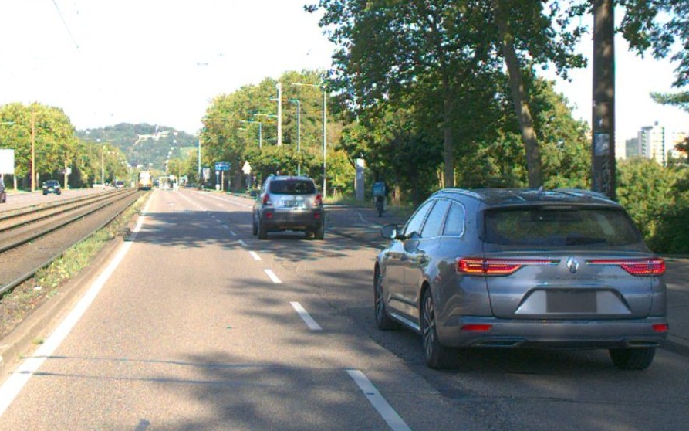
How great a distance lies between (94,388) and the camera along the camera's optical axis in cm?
919

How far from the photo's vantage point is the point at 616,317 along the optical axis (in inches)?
360

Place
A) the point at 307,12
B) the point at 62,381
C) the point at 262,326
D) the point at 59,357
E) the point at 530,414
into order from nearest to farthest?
the point at 530,414 → the point at 62,381 → the point at 59,357 → the point at 262,326 → the point at 307,12

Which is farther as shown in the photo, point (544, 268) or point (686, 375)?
point (686, 375)

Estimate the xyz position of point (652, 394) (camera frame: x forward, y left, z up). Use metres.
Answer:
(9.58, -2.27, -1.26)

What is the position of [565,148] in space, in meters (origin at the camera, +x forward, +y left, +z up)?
(64.13, -11.10, 3.21)

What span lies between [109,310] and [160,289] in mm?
3316

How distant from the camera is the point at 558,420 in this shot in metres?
8.70

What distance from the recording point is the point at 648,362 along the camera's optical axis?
33.6 feet

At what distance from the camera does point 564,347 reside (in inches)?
354

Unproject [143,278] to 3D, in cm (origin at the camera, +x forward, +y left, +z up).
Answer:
(2003, 325, -98)

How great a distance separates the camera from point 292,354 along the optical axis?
37.5ft

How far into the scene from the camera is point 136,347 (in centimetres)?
1180

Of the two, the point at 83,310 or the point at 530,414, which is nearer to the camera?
the point at 530,414

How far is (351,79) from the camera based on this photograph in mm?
44011

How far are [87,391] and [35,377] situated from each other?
30.5 inches

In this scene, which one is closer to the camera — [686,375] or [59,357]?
[686,375]

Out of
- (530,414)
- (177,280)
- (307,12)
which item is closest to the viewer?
(530,414)

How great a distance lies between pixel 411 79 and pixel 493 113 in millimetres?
3891

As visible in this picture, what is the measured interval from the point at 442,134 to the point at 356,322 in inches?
1207

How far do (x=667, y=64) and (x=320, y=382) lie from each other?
97.7ft

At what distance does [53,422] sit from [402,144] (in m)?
47.2

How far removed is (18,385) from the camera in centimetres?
911
